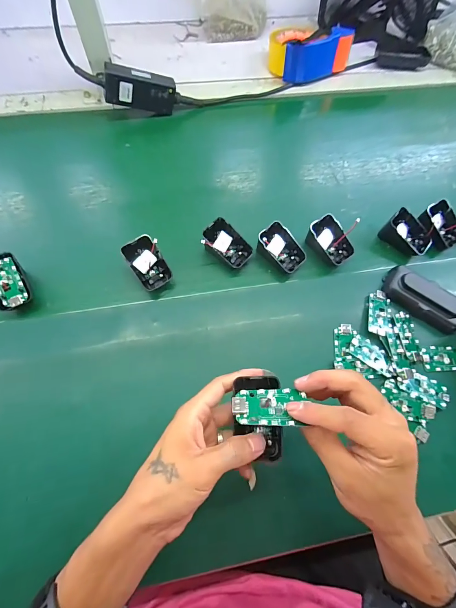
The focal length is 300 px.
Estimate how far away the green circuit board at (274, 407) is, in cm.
24.8
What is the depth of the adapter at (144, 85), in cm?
51.7
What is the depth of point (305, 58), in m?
0.560
